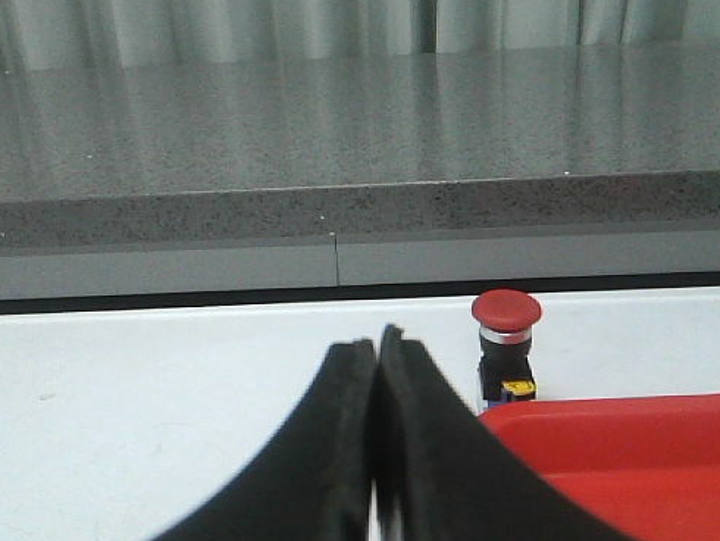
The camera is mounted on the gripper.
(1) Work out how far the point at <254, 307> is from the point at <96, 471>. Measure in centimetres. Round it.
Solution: 19 centimetres.
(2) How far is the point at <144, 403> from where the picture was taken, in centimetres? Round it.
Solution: 47 centimetres.
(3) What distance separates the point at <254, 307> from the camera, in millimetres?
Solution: 578 millimetres.
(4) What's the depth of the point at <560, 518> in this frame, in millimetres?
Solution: 71 millimetres.
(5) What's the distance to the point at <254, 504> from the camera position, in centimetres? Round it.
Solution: 7 centimetres.
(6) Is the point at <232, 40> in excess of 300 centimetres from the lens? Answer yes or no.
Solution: No.
